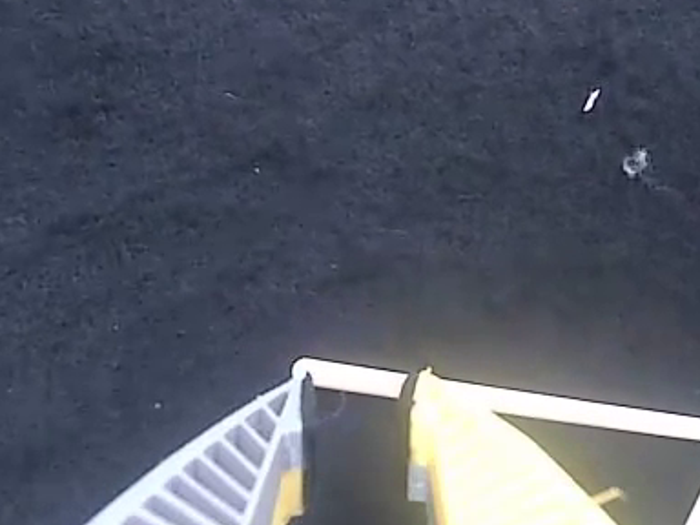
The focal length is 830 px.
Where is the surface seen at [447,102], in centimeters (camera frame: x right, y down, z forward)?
(2.4, -4.0, 20.7)

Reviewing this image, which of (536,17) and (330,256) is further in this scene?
(536,17)

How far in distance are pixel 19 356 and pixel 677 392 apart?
0.151 m

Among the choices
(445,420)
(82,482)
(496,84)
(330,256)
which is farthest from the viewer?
(496,84)

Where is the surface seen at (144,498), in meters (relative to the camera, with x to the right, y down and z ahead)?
(-0.026, 0.030, 0.106)

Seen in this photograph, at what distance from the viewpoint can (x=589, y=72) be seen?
8.67 inches

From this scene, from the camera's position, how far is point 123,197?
0.181 metres

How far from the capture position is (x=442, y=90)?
207 mm

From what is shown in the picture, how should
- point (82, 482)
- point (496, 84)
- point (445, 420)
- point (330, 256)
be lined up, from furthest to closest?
1. point (496, 84)
2. point (330, 256)
3. point (82, 482)
4. point (445, 420)

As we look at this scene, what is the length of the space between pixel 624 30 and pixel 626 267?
0.068 metres

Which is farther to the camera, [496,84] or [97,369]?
[496,84]

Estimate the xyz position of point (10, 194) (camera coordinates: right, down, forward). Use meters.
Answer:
(-0.070, -0.014, 0.175)

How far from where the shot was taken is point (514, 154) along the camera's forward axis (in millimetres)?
208

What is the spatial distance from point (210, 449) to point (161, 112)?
94 mm

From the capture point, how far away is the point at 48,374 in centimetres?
16.7

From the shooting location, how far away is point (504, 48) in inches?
8.46

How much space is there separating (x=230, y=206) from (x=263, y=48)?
0.133ft

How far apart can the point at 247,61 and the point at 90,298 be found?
0.066 m

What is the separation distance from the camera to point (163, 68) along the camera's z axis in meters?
0.191

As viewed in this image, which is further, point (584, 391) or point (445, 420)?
point (584, 391)

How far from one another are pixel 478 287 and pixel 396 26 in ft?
0.225

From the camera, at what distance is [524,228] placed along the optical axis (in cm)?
20.3

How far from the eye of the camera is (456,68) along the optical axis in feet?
0.688
